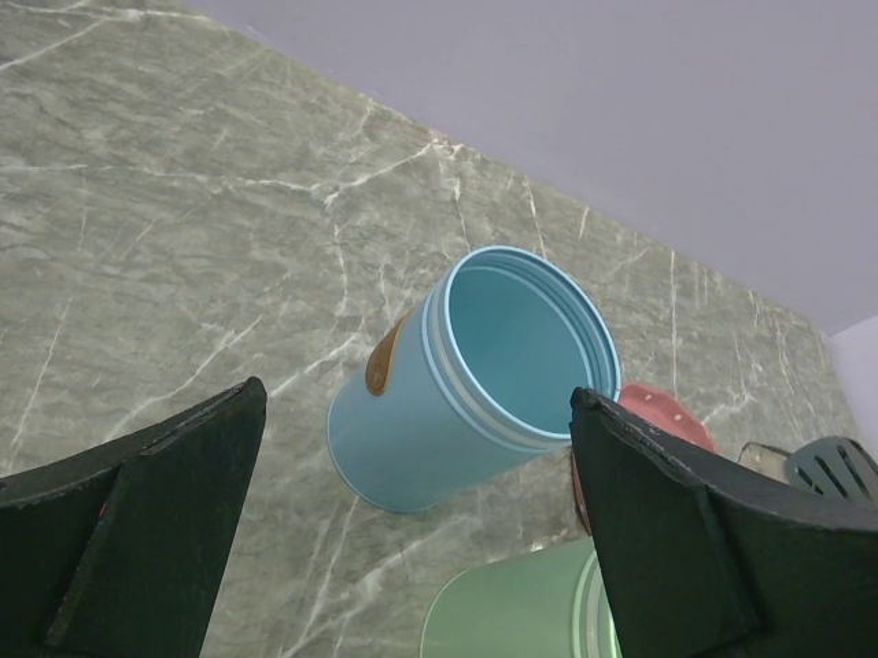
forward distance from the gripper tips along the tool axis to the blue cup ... 4.8 centimeters
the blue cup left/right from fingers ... 1.5 centimeters to the right
